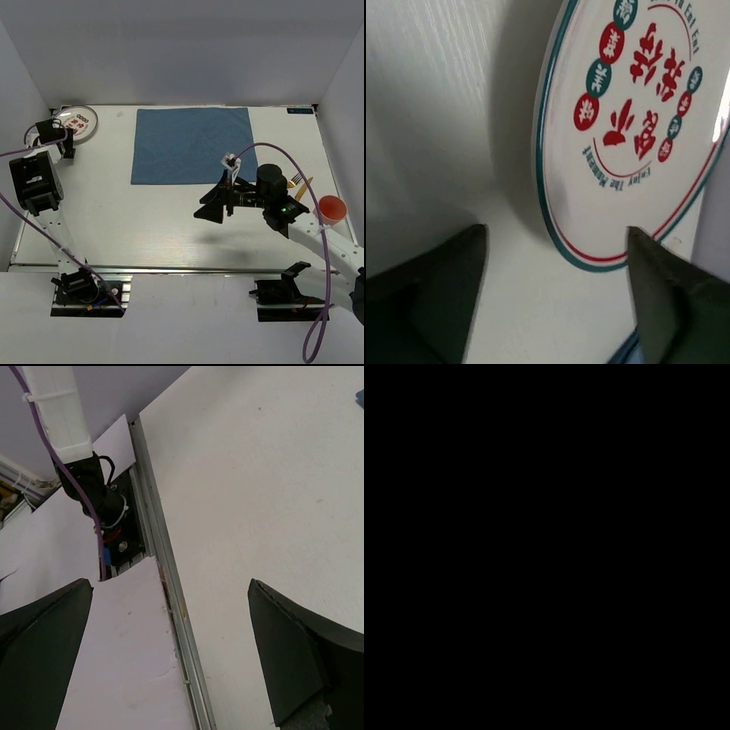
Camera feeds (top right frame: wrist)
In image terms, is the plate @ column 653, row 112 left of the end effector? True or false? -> false
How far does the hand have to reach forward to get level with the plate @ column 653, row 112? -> 9.0 cm
